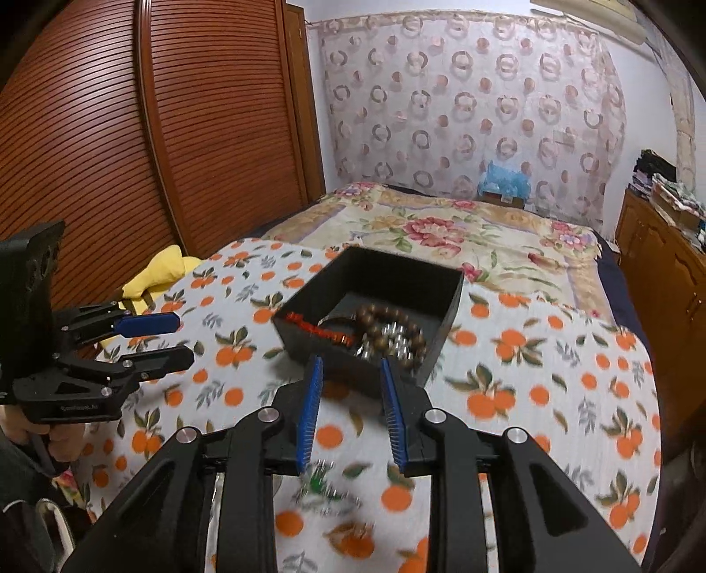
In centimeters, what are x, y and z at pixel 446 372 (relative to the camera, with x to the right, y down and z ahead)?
(8.4, 6.6, 22.4)

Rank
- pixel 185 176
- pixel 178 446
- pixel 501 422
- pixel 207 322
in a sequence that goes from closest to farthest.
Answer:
pixel 178 446
pixel 501 422
pixel 207 322
pixel 185 176

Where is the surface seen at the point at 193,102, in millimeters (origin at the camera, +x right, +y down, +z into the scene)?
(-557, -687, 644)

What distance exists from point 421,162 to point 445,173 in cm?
19.8

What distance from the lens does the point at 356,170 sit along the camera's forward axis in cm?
212.6

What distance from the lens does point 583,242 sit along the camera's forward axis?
0.877m

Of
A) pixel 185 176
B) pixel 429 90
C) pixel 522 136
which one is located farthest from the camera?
pixel 429 90

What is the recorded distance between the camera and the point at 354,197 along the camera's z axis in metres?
1.314

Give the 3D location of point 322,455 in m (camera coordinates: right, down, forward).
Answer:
(-0.022, 0.118, 0.179)

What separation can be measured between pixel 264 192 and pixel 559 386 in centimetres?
122.2

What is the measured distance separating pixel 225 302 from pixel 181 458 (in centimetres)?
30.9

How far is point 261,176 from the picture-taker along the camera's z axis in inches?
42.13

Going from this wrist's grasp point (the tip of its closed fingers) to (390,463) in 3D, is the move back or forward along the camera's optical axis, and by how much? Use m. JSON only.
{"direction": "forward", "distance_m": 0.040}

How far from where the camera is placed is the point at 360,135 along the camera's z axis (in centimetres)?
191.5

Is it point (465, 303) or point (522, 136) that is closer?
point (465, 303)

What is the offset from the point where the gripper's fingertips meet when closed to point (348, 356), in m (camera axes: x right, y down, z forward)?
(-0.003, 0.005, 0.057)

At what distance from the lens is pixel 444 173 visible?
5.920ft

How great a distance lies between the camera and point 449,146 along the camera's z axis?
165.6cm

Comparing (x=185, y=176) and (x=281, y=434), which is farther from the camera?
(x=185, y=176)

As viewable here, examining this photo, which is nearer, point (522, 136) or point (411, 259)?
point (411, 259)

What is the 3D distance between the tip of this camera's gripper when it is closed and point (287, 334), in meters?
0.105

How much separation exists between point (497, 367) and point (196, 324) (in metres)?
0.347

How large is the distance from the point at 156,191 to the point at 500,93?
6.618 feet

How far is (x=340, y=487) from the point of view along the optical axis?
15.8 cm

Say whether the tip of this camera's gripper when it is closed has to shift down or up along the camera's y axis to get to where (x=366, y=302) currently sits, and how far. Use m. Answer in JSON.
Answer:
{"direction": "up", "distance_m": 0.032}

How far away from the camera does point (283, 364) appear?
251 mm

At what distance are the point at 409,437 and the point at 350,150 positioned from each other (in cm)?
233.9
